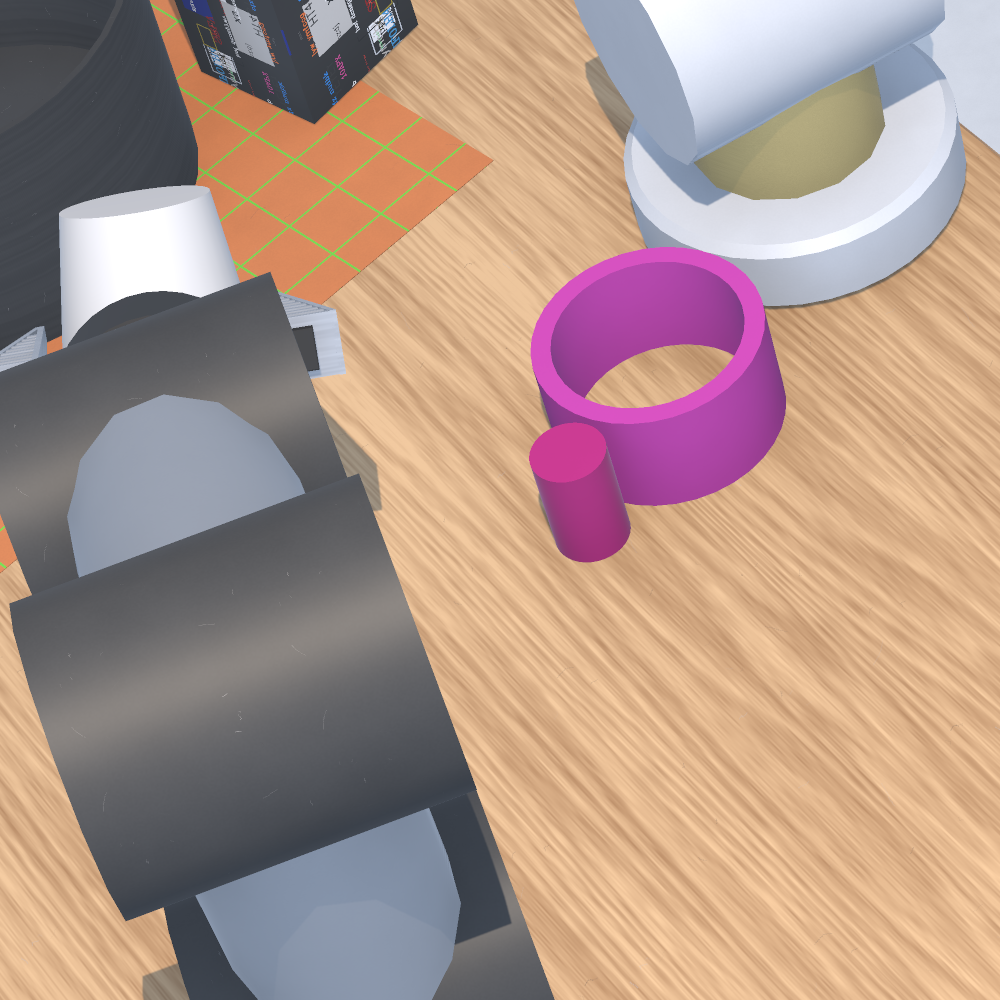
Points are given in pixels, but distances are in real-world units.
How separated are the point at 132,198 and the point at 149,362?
333 millimetres

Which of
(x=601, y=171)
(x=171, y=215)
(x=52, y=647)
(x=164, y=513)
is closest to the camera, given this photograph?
(x=52, y=647)

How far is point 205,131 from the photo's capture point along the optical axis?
6.120ft

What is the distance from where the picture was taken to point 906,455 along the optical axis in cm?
165.8

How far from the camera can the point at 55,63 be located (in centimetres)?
191.0

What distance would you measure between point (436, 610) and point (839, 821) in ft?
0.641

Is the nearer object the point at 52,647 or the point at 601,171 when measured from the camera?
the point at 52,647

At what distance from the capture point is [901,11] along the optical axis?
5.420ft

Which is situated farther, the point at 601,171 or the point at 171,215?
the point at 601,171

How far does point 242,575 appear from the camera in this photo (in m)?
1.166

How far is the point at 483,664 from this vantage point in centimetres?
163.6

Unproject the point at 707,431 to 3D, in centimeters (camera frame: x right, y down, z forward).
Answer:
(7.9, -2.6, 164.3)

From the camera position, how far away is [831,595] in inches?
63.80

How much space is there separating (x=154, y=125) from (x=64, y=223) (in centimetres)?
17.0

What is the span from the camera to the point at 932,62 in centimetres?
174.8

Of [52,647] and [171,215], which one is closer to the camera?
[52,647]

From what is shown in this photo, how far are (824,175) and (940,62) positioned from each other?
1.328 meters

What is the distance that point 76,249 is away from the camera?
1.628m

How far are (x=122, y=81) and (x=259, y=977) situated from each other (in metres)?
0.583

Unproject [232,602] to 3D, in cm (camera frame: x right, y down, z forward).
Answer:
(-7.2, 2.7, 116.0)

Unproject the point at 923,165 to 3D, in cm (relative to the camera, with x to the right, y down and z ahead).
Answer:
(16.7, -13.2, 170.7)

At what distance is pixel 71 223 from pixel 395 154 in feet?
0.776

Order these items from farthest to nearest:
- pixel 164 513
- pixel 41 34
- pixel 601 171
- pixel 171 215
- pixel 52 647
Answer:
pixel 41 34 → pixel 601 171 → pixel 171 215 → pixel 164 513 → pixel 52 647
